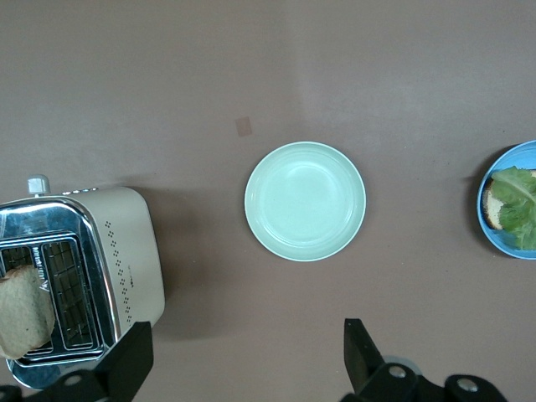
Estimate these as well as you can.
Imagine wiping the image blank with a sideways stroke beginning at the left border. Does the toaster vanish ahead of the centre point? yes
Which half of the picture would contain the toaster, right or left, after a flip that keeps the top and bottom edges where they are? right
